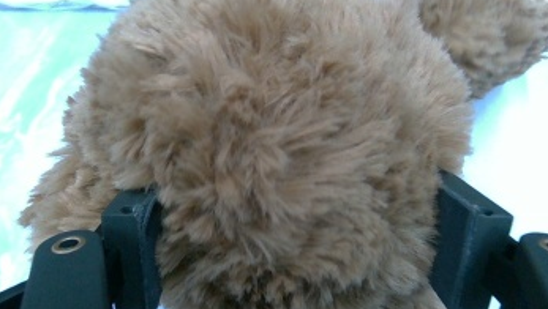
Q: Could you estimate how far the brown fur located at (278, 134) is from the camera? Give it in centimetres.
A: Close to 7.5 cm.
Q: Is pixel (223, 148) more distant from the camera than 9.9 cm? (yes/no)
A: No
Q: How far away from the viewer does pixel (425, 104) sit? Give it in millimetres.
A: Looks like 86 mm.
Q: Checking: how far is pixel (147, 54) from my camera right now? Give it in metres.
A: Somewhere near 0.077 m.
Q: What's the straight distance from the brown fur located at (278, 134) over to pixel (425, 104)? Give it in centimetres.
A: About 3.9 cm apart.
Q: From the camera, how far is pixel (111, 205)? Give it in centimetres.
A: 7.2 cm, roughly.
